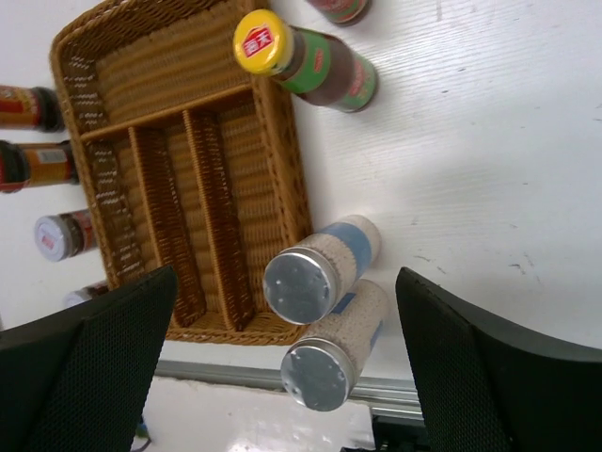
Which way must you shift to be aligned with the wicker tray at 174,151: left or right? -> left
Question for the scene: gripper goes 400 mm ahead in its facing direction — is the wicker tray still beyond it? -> no
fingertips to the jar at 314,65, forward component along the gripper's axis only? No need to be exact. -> 148 mm
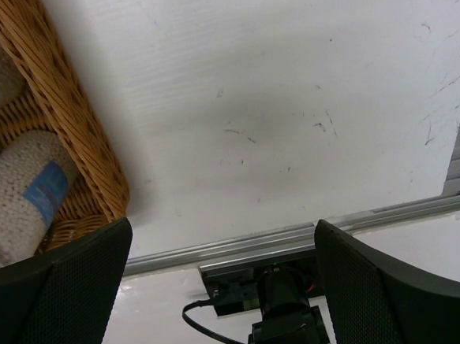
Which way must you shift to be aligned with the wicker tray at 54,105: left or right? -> left
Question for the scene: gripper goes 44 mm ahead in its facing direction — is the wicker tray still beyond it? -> yes
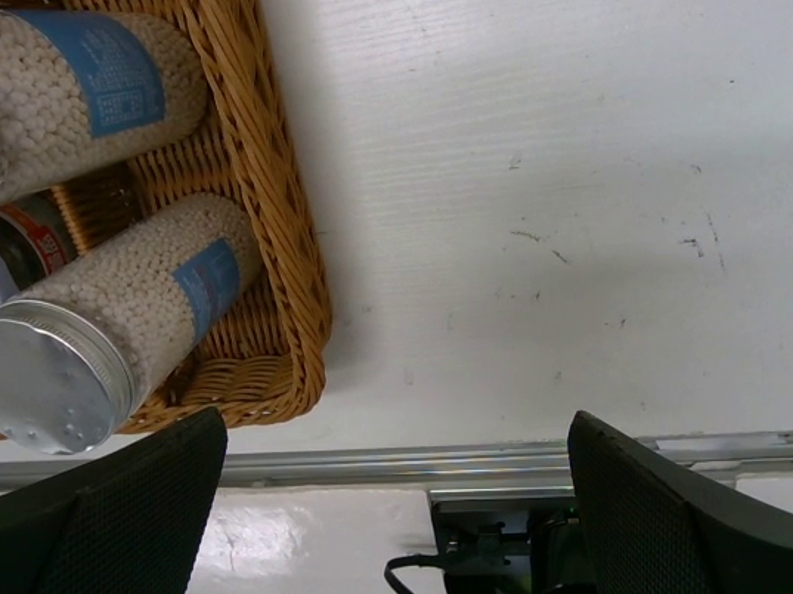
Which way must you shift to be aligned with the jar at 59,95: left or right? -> left
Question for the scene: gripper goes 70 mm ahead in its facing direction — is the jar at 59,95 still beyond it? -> yes
